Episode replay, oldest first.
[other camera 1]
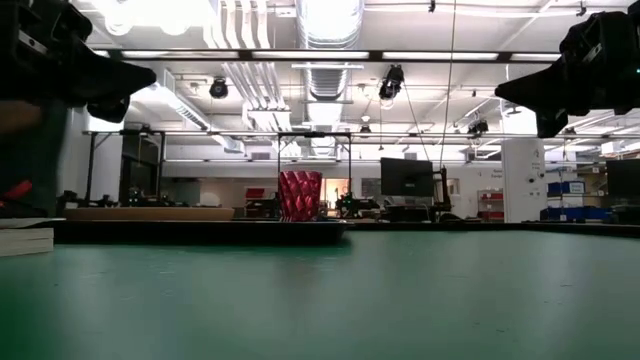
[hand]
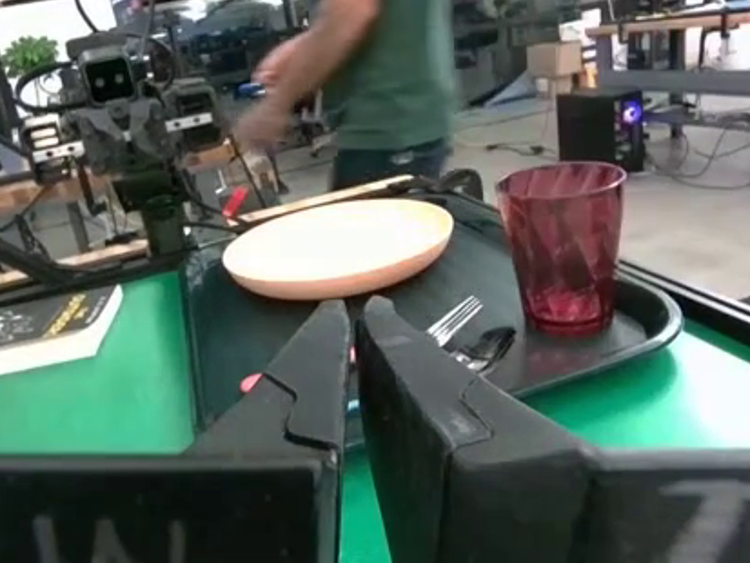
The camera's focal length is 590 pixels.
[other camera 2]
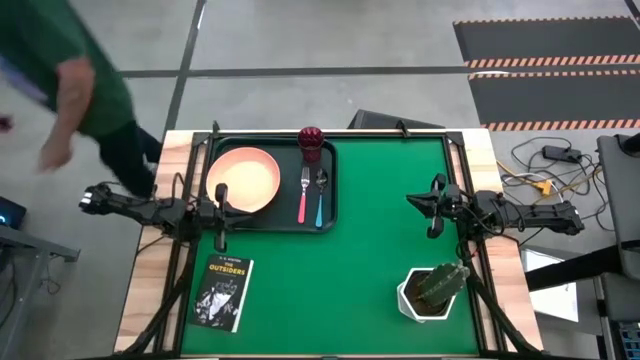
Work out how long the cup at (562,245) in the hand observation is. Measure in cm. 13
